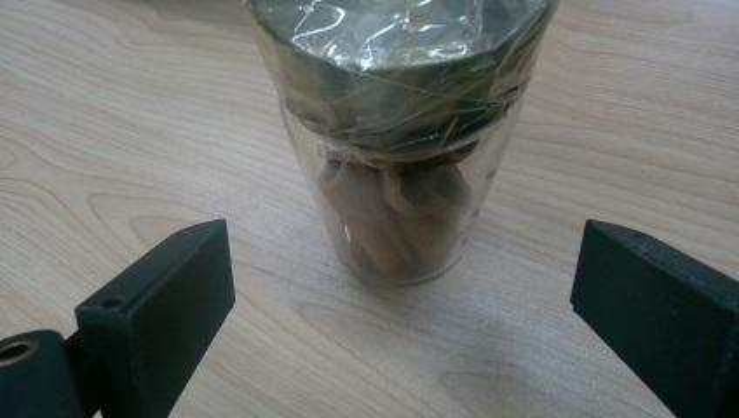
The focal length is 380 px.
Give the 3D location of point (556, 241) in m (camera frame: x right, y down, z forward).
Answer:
(0.070, 0.012, 0.141)

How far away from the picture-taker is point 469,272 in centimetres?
13.8

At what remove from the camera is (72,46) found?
0.213 m

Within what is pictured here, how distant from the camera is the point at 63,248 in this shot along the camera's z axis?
0.504 feet

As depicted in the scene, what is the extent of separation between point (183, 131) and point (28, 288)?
87 mm

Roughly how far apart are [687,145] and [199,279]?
189 millimetres

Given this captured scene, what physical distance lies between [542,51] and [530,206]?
0.292ft

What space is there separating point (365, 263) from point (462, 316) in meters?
0.039

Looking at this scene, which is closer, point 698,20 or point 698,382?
point 698,382

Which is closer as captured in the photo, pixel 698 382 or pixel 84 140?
pixel 698 382

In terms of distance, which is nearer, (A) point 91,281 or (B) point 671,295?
(B) point 671,295

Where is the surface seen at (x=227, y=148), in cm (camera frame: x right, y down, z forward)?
(-6.4, -2.7, 17.2)

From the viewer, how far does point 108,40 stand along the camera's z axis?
0.213 meters

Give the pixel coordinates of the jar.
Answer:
(396, 175)

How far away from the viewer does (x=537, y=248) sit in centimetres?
14.1

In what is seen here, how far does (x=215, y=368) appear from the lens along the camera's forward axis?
12.9 cm

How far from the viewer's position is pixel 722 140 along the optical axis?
156 mm

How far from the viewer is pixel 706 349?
2.41 inches
